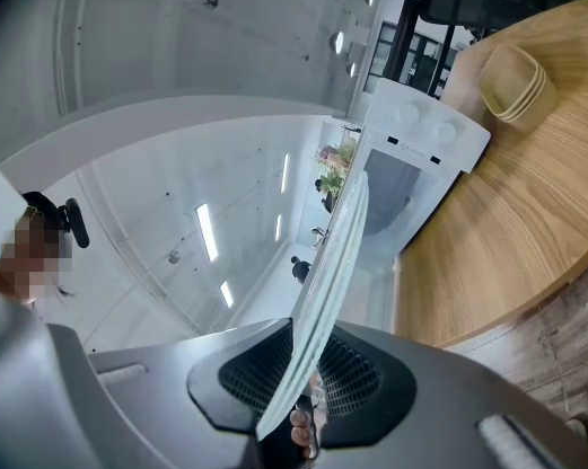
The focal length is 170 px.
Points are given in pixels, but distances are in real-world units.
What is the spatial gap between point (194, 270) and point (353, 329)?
4309 mm

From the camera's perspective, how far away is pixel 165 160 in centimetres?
223.1

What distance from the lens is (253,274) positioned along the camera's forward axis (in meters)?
5.682

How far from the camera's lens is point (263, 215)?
205.31 inches

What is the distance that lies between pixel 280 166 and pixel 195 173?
2651mm

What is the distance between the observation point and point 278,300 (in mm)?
5309

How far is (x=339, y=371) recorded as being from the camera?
7.6 cm

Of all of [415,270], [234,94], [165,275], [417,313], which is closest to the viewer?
[417,313]

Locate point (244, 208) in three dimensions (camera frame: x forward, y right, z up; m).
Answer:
(4.400, -1.307, 0.696)

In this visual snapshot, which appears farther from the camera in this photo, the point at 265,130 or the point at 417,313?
the point at 265,130

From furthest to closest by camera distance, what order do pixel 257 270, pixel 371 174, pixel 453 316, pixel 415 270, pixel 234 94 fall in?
pixel 257 270 > pixel 234 94 > pixel 371 174 > pixel 415 270 > pixel 453 316

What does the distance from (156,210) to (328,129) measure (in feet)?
15.642

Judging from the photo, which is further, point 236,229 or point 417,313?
point 236,229

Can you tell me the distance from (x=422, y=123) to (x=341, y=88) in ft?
18.752

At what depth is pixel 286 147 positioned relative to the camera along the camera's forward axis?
4618 millimetres

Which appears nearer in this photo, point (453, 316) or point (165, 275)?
point (453, 316)

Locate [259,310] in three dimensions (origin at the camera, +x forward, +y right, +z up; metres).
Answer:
(5.178, -1.148, -2.439)

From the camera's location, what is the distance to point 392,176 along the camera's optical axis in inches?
22.04

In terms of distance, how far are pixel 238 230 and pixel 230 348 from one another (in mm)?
4701

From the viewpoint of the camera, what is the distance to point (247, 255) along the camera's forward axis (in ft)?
17.158

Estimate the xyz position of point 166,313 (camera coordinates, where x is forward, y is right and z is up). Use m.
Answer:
(3.019, -2.750, -1.672)

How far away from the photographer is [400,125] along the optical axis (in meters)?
0.250

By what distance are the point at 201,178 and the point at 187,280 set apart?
2.239 m
